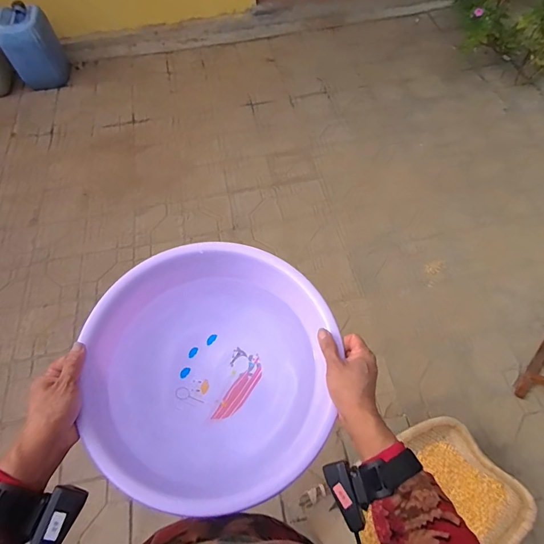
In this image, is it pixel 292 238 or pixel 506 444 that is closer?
pixel 506 444

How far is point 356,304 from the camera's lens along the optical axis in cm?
166.4

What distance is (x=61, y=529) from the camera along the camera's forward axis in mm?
395

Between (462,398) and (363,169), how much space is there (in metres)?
1.26

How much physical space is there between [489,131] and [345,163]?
2.897ft

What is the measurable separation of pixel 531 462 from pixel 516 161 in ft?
5.54

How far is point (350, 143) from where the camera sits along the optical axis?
2259mm

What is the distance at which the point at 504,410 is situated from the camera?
1.40 metres

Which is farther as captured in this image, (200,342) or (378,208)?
(378,208)

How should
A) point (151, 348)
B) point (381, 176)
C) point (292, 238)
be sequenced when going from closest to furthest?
1. point (151, 348)
2. point (292, 238)
3. point (381, 176)

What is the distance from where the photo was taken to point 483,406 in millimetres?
1415

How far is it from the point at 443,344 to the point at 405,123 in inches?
55.94

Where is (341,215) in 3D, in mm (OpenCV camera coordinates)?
(350, -284, 1955)

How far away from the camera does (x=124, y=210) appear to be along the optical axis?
2.02 meters

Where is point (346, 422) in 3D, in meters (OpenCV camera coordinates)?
(0.087, 0.175, 0.450)

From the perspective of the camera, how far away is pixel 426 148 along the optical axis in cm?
217.0

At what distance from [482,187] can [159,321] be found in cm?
192.3

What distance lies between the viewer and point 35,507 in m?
0.39

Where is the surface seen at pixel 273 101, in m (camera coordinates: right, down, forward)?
(0.009, -1.090, 2.477)

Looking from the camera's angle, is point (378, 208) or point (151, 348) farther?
point (378, 208)

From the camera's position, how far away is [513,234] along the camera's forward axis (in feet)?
5.86

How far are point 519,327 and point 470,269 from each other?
0.30 meters

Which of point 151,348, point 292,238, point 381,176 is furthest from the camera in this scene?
point 381,176
